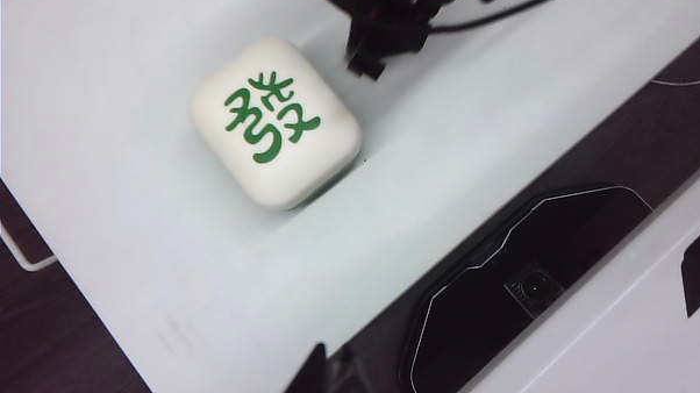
- If the gripper moves 200mm in the direction it points, is it still short of the tile, or not? Yes or no?
- yes
- hand lined up w/ the tile to within 46mm? Yes or no?
- no
